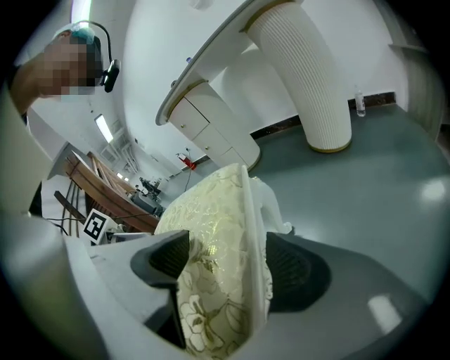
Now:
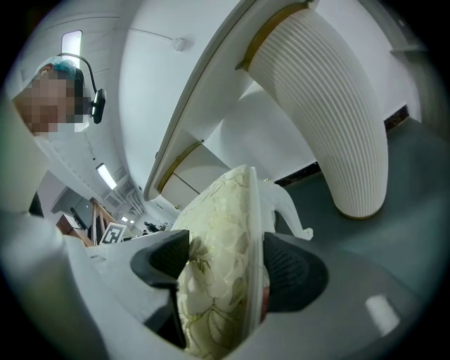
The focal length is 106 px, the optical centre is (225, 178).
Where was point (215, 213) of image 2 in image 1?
moved
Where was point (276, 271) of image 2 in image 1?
on the gripper
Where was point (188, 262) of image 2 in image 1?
on the gripper
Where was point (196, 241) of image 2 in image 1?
on the gripper
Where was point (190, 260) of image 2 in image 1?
on the gripper
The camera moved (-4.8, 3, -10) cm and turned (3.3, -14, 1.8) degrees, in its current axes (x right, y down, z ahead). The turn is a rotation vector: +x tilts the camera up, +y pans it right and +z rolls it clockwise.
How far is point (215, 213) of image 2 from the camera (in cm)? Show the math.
Same point in image 1: it moved, so can't triangulate
Estimated depth ≈ 9.9 cm
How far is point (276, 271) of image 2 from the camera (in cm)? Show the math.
Same point in image 1: it moves with the camera, so can't triangulate
Estimated depth ≈ 5.8 cm
